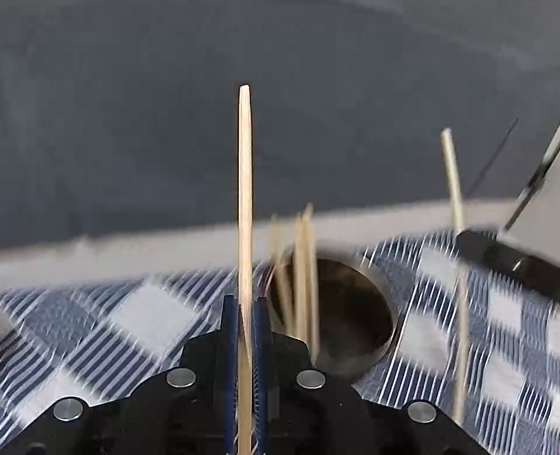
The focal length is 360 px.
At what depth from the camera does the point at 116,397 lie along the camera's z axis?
29.6 cm

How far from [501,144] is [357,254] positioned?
0.368m

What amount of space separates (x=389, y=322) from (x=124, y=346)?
26.2cm

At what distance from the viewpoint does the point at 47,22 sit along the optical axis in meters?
0.216

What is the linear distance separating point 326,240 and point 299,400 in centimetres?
45.3

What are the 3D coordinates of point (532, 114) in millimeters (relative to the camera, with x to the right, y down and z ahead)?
(494, -211, 549)

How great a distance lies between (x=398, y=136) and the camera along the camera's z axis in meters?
0.468

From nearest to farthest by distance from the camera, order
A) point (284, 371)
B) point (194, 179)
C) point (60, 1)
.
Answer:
point (284, 371), point (60, 1), point (194, 179)

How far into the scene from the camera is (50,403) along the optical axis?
26.8 cm

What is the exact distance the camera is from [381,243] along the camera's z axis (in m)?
0.542

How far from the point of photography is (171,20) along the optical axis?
26.0 cm

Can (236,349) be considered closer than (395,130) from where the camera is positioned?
Yes

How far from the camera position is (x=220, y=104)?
13.45 inches

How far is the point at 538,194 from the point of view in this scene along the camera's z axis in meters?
0.774

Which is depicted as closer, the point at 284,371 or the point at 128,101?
the point at 284,371

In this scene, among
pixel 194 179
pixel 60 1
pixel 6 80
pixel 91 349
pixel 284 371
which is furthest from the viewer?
pixel 194 179

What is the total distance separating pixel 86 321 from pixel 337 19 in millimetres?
408

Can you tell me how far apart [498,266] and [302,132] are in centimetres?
28.6

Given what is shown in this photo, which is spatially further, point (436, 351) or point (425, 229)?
point (425, 229)

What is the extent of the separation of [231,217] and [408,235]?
302mm

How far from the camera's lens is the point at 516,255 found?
0.161m

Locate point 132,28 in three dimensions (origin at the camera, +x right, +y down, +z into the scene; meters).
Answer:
(-0.121, -0.168, 0.253)

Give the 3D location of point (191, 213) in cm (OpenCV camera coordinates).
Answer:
(-10.9, -1.7, 44.0)
